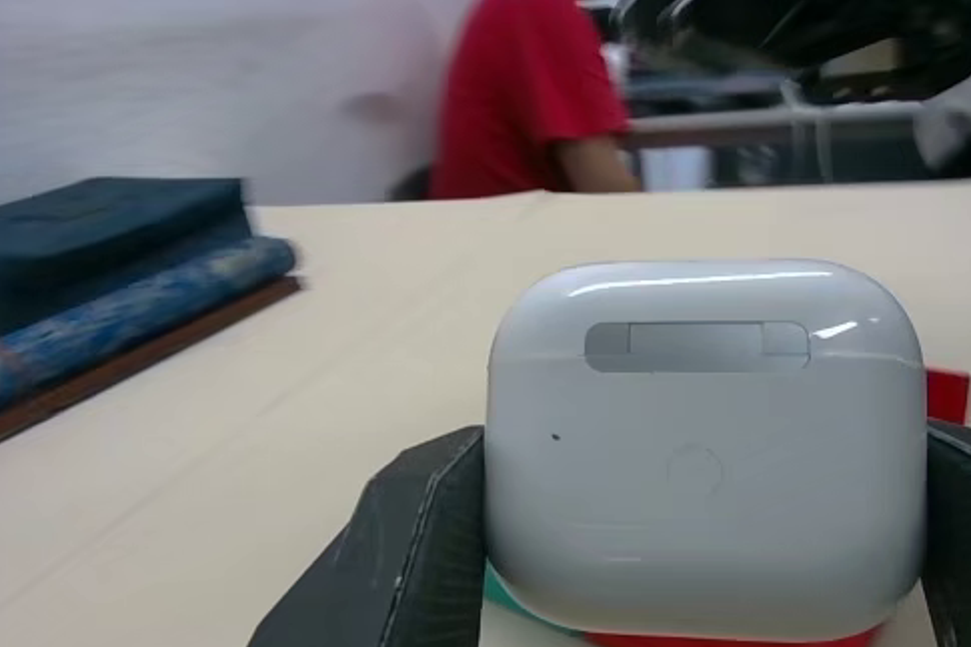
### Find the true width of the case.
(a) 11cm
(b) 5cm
b

